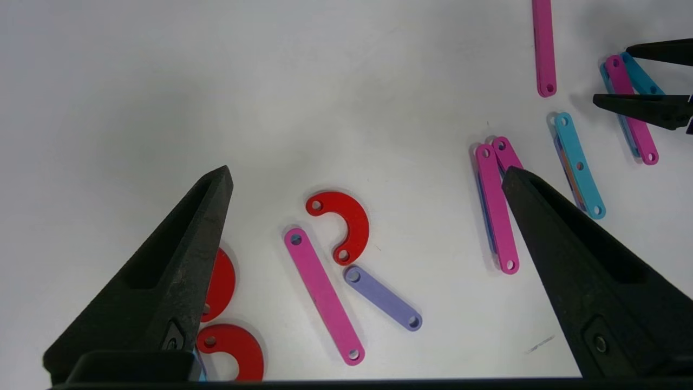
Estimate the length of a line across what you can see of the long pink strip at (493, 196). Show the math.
Physical span ~ 13.0 cm
Edges: (482, 144), (510, 274)
Apparent span = sqrt((510 - 482)**2 + (274 - 144)**2) = 133 px
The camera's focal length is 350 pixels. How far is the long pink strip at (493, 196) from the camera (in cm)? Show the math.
Distance = focal length * physical span / apparent span = 350 * 13.0 / 133 = 34.2 cm
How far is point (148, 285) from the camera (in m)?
0.079
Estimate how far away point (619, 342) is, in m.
0.073
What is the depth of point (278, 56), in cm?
31.8
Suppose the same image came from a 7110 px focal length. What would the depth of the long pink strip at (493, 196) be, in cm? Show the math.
Distance = focal length * physical span / apparent span = 7110 * 13.0 / 133 = 695.0 cm
